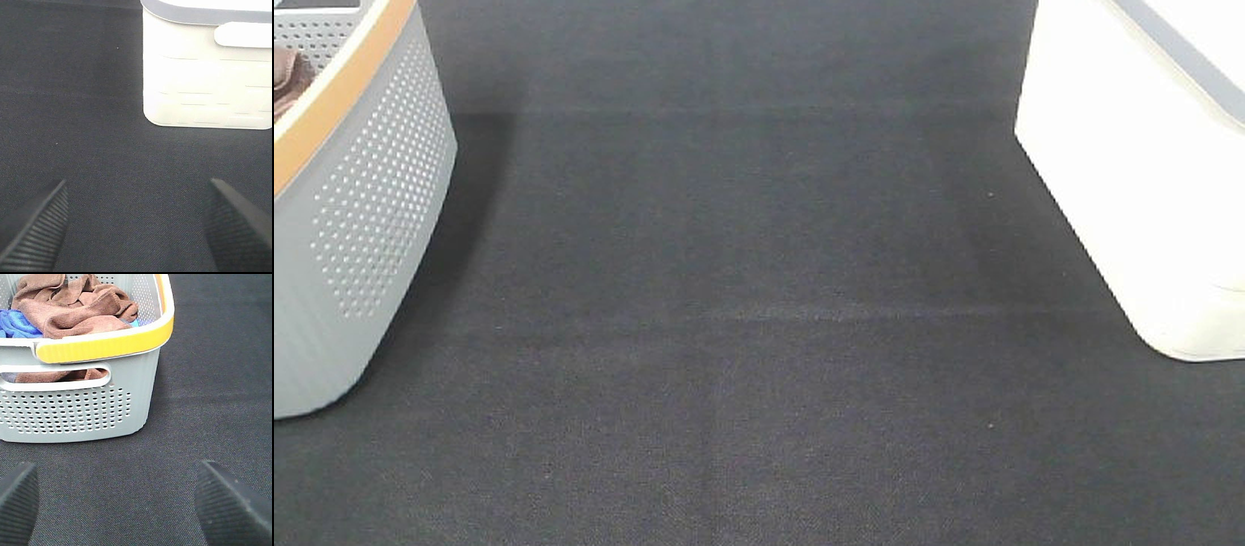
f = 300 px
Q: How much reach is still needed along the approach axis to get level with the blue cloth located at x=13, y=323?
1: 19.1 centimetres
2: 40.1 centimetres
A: 2
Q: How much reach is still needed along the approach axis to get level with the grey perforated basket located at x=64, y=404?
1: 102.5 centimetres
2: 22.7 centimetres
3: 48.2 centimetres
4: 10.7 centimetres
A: 2
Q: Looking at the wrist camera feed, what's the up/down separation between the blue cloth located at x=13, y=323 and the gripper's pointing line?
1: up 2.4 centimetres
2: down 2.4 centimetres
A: 1
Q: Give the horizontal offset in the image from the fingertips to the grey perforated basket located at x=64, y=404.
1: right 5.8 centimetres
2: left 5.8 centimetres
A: 2
